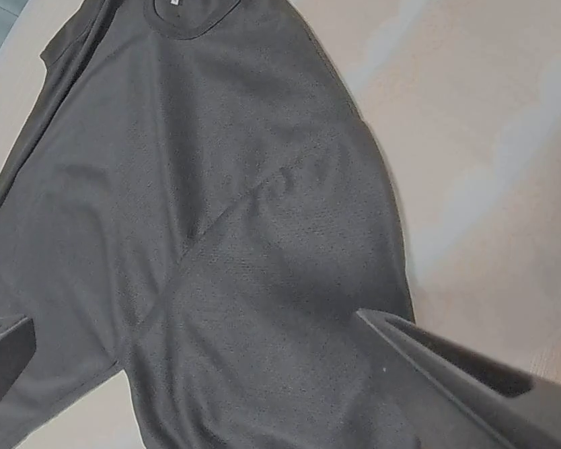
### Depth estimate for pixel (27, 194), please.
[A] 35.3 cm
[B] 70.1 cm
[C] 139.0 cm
A

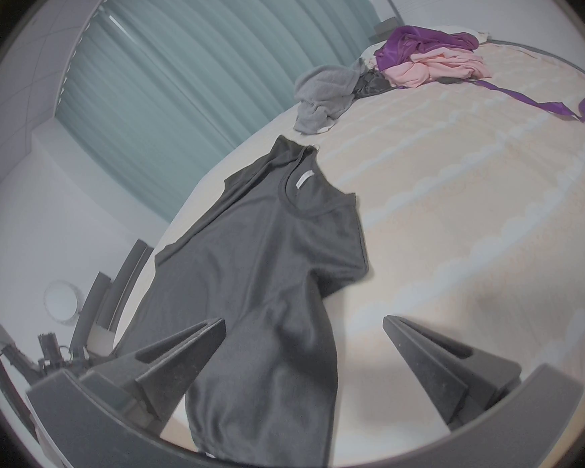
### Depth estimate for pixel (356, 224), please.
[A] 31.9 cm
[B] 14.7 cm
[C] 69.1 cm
B

